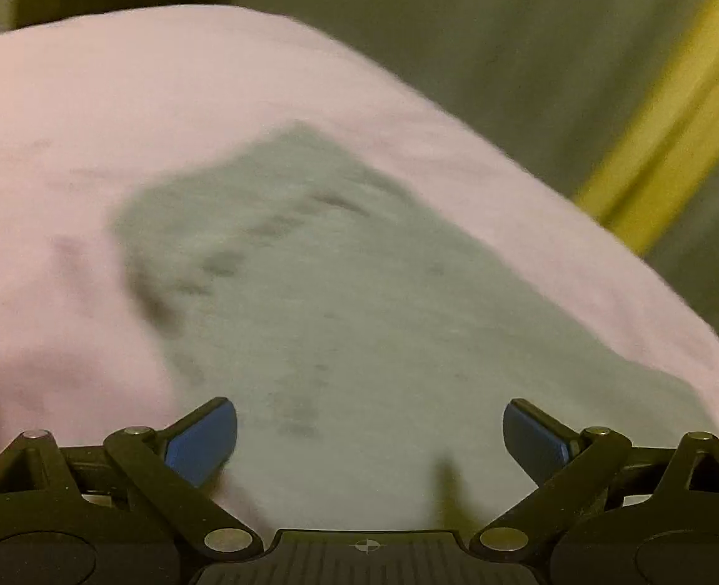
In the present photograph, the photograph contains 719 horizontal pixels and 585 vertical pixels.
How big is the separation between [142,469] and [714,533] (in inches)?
4.02

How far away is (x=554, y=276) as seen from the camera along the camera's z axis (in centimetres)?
31.9

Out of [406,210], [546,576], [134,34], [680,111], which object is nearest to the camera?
[546,576]

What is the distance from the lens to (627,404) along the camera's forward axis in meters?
0.260

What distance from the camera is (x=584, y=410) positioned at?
0.801 feet

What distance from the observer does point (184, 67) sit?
36.4cm

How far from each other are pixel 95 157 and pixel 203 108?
10.2 centimetres

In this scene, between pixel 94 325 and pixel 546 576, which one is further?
pixel 94 325

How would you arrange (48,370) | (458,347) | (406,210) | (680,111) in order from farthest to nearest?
(680,111), (406,210), (458,347), (48,370)

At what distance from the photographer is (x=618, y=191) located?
1.045 metres

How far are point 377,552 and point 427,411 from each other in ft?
0.495

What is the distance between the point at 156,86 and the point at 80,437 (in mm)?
290

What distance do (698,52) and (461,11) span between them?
1.951ft

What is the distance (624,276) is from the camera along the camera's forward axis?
368 millimetres

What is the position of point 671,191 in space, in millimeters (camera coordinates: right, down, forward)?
(781, -260, 975)

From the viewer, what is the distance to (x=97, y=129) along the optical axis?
26.6 cm

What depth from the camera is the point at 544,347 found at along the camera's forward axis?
266mm

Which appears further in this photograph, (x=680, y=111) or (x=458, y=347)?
(x=680, y=111)

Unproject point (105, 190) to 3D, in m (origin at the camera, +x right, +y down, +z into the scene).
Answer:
(-0.140, -0.057, 0.229)

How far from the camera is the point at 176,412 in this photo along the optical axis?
165 mm

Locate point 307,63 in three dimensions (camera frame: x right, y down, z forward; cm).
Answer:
(-5.5, -23.9, 44.9)

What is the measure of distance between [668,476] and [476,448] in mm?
139

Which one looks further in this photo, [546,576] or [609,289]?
[609,289]
